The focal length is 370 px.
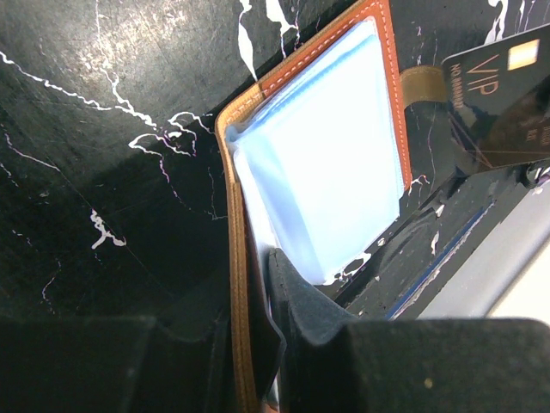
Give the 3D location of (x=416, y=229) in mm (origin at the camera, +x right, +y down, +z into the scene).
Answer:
(100, 16, 267)

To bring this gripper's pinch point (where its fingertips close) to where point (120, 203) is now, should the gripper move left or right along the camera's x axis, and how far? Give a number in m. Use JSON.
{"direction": "left", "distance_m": 0.037}

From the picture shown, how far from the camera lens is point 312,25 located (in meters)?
0.124

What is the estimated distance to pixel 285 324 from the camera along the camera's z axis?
0.252 feet

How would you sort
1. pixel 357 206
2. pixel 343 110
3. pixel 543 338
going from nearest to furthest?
1. pixel 543 338
2. pixel 343 110
3. pixel 357 206

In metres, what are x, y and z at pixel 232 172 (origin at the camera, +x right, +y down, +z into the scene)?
(-0.012, -0.010, 0.107)

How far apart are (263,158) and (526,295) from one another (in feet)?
2.130

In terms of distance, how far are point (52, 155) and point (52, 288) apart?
4.0 cm

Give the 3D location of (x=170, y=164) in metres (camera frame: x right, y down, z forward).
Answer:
(-0.032, -0.013, 0.112)

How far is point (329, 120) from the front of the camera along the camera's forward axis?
0.435 ft

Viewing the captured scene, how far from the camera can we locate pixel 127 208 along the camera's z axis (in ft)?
0.356

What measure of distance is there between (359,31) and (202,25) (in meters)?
0.056

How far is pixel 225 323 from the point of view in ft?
0.253

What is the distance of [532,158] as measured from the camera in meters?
0.180

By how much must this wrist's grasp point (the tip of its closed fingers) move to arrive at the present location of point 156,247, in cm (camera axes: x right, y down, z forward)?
(-3.2, -0.6, -2.7)

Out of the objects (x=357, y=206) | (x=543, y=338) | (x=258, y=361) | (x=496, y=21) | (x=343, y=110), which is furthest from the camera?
(x=496, y=21)

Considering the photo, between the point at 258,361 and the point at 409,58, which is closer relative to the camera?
the point at 258,361

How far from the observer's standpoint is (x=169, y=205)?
0.388 ft

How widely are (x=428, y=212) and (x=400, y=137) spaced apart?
11.7 centimetres

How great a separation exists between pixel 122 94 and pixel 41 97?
19 millimetres

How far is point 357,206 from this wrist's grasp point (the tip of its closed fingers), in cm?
5.2

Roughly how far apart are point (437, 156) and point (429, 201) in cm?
3.7

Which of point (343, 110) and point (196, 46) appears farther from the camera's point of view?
point (343, 110)

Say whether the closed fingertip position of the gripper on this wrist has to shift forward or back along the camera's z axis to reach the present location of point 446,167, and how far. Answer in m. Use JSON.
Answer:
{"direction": "forward", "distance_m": 0.099}

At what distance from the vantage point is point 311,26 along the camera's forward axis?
0.124 m

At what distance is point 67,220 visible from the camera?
0.322ft

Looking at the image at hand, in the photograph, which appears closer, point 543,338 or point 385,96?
point 543,338
